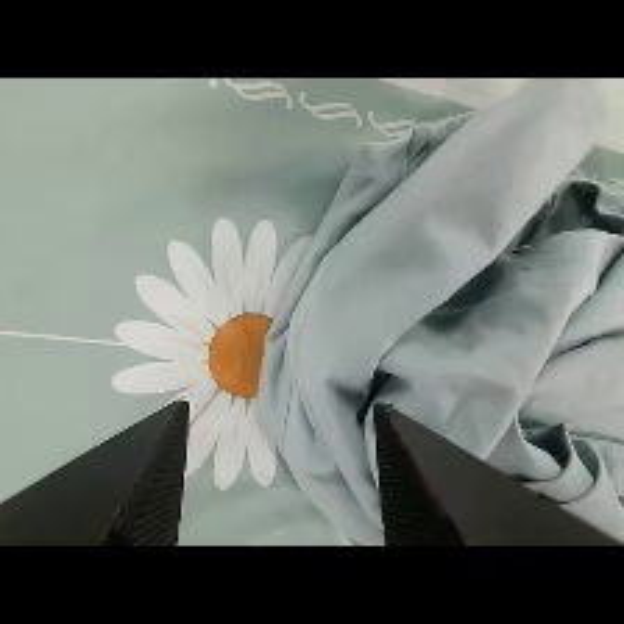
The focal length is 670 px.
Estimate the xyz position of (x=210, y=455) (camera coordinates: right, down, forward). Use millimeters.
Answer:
(-36, 59, 296)

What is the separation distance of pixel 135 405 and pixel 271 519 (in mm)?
87

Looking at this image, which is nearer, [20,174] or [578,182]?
[20,174]

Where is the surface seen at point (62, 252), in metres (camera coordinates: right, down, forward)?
(-0.088, -0.027, 0.259)

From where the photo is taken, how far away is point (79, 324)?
0.266m

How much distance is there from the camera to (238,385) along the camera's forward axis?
297mm

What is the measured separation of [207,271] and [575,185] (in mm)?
201

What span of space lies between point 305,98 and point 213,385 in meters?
0.131

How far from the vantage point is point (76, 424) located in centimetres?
27.1

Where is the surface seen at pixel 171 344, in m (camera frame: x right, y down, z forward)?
(-0.050, 0.009, 0.282)

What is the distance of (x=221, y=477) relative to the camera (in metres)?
0.300

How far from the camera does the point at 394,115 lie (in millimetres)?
307

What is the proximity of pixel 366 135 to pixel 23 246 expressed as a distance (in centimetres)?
15.5

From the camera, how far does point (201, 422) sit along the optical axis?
0.293 metres

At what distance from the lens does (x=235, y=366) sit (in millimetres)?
295

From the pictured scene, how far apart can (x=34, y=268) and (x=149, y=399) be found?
0.231ft

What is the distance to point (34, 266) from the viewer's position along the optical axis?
10.06 inches

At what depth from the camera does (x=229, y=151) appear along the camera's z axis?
27.9 centimetres
